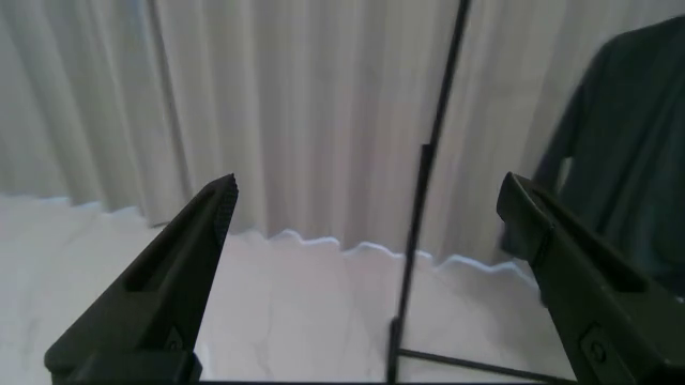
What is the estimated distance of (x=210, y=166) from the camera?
4.928 ft

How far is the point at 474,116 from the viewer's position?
4.051 ft

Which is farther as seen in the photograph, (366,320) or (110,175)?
(110,175)

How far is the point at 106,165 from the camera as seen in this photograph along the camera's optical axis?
1.598 meters

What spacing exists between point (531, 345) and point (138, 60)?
70.88 inches

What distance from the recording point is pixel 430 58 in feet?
3.884

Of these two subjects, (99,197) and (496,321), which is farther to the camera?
(99,197)

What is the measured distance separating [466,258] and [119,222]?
162.1cm

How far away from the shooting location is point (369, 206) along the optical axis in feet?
5.053

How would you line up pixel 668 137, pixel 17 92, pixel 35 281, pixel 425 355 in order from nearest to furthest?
pixel 668 137 → pixel 425 355 → pixel 35 281 → pixel 17 92

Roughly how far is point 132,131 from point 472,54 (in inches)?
53.46

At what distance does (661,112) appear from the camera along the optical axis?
601 millimetres

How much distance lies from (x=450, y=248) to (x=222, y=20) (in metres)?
1.274

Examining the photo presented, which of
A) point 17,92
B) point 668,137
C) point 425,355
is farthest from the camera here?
point 17,92

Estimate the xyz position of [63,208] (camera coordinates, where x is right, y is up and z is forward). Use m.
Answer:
(-1.375, -0.063, 1.699)

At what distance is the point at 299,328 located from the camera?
1192 millimetres

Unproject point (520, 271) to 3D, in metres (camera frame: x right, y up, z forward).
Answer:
(0.781, -0.330, 1.494)

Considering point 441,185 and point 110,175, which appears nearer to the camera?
point 441,185

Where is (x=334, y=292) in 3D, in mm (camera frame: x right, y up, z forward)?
(-23, -379, 1350)

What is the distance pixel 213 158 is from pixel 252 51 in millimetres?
486

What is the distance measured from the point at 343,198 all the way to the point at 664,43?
1090 mm

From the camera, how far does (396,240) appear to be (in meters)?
1.554

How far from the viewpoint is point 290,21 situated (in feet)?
4.008
